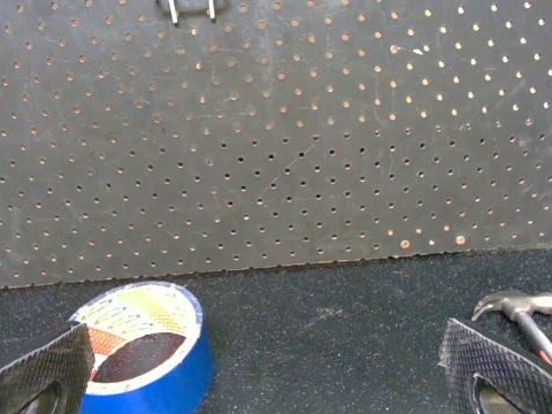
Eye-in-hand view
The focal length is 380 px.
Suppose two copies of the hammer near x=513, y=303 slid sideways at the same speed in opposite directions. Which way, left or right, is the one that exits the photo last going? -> left
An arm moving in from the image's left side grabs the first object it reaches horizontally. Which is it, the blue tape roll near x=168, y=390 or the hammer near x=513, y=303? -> the blue tape roll
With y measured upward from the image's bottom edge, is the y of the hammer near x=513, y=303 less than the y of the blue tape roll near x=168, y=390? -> no
